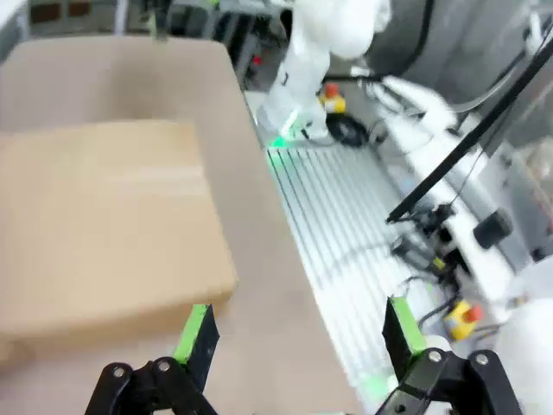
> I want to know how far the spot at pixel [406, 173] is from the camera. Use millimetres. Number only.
913
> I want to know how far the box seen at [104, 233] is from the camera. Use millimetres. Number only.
286
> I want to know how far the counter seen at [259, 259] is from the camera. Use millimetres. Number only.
452
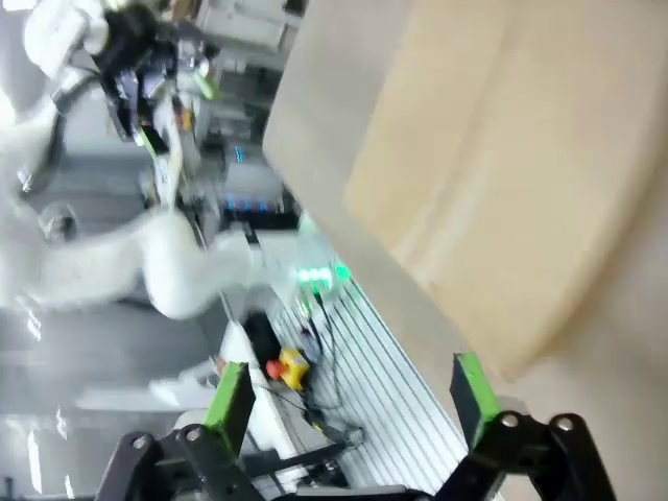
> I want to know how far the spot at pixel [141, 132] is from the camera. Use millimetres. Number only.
355
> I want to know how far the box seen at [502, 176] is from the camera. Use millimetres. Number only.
241
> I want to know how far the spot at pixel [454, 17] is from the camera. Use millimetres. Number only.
261
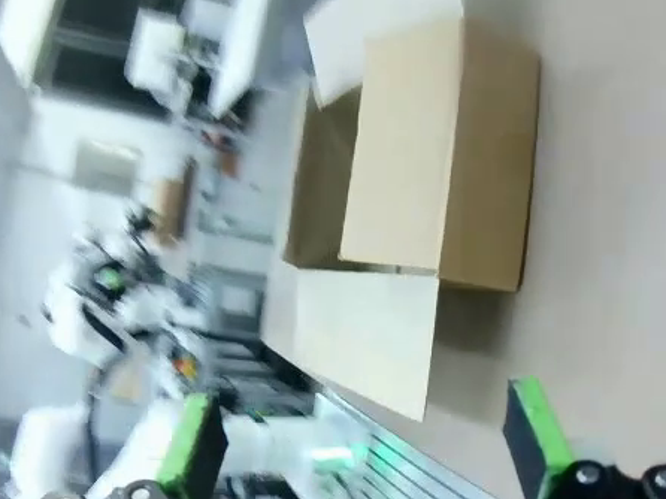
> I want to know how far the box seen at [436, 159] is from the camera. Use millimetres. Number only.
469
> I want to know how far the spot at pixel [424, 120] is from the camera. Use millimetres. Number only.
484
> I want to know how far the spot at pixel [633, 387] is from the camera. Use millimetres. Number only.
362
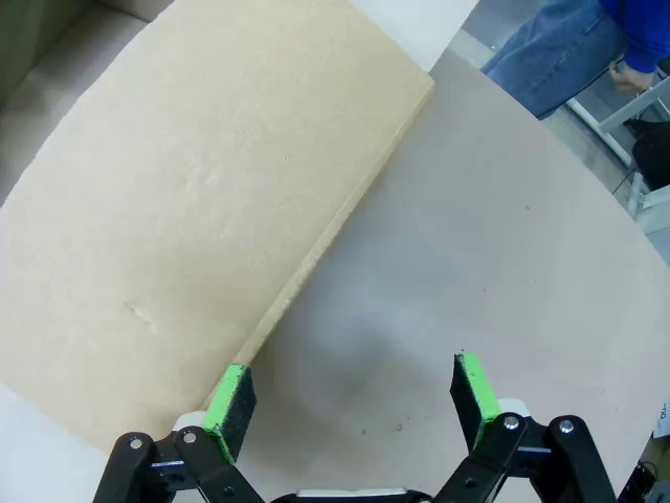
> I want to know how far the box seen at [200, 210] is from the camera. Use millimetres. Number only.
136
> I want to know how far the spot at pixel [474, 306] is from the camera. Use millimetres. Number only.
273
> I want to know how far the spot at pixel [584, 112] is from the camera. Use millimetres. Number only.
1399
